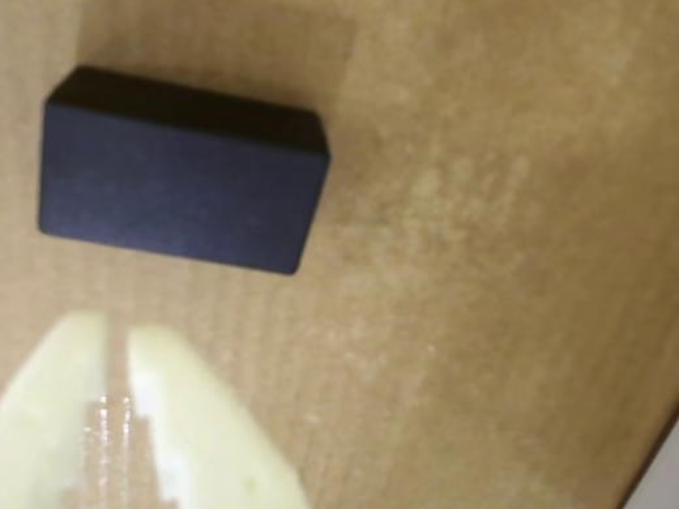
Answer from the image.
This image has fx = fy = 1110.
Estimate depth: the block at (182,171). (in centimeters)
Roughly 13.4 centimeters.
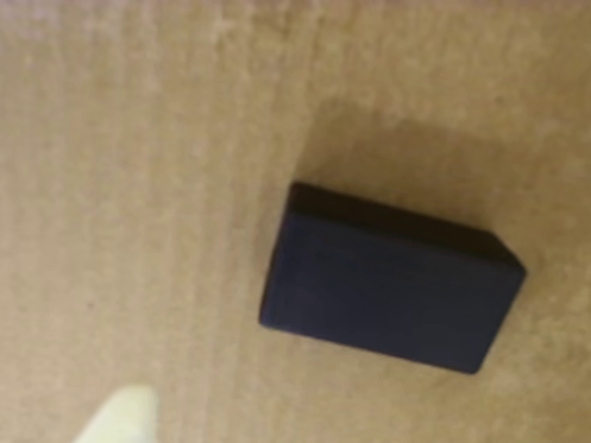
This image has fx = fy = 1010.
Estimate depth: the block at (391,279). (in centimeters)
Roughly 13.7 centimeters.
